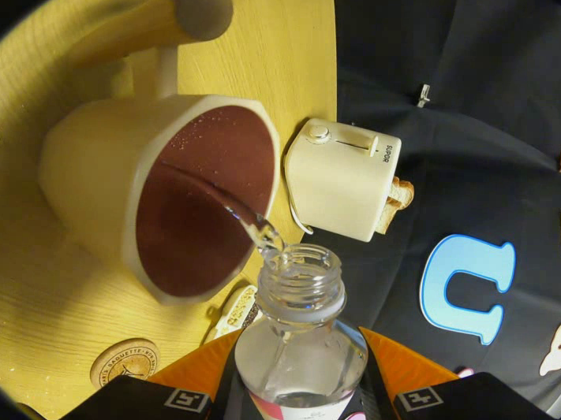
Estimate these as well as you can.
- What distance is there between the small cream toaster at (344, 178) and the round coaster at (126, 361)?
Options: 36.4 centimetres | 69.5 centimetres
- 36.4 centimetres
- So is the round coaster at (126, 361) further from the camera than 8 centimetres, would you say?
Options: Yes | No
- Yes
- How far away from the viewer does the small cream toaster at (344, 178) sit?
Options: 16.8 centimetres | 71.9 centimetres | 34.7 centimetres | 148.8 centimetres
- 34.7 centimetres
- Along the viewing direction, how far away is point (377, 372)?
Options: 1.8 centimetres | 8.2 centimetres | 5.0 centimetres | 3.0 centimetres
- 8.2 centimetres
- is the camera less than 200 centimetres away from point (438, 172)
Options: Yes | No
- Yes
